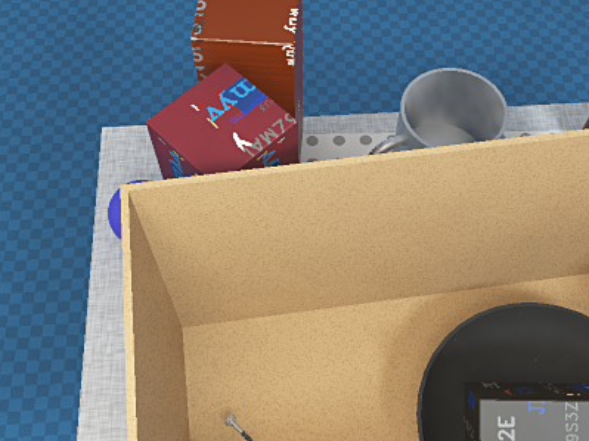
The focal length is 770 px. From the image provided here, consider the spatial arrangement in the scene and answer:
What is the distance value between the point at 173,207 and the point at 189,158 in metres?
0.04

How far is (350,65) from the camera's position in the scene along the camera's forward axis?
176.7cm

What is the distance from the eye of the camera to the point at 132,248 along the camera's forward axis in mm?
422

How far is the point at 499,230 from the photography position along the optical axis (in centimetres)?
54.5

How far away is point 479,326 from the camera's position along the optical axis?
582 millimetres

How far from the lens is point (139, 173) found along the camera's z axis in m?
0.70

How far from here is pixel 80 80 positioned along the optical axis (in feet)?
5.76

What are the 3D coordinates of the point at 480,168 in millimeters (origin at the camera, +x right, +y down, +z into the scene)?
(113, -31, 465)

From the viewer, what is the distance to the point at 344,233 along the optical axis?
20.32 inches

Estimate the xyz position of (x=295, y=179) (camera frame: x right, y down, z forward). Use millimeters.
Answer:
(1, -24, 447)

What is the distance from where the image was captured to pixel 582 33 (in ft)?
5.92

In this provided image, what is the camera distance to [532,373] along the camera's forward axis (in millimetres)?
596

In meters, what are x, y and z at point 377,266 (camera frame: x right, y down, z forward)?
(0.061, 0.034, 0.570)
